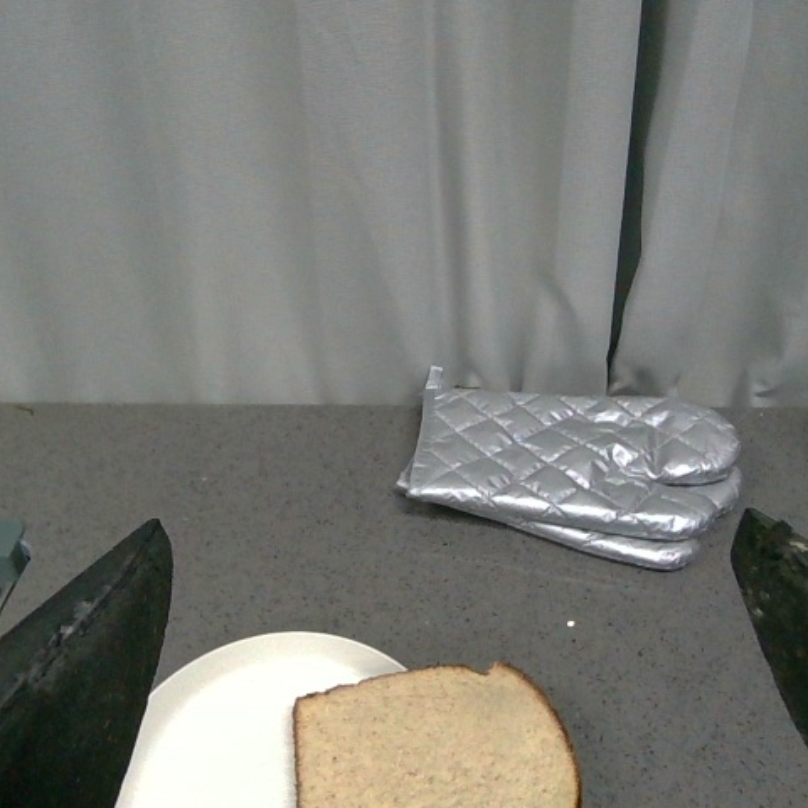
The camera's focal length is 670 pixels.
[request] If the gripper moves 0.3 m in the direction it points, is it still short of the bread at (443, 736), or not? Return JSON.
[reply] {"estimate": false}
